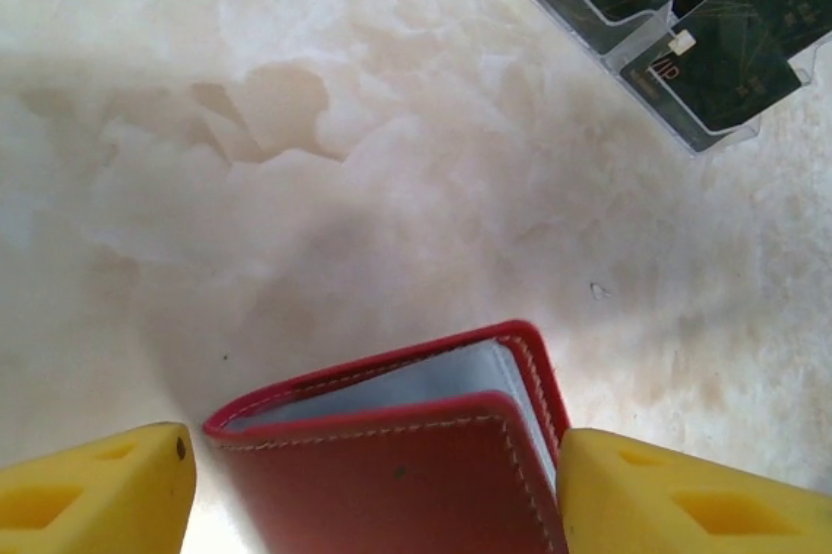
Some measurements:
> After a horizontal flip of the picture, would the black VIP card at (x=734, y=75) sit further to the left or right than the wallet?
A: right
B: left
B
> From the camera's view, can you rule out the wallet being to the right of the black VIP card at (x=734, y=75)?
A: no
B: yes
B
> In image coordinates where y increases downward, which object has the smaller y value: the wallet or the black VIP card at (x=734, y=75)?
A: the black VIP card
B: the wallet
A
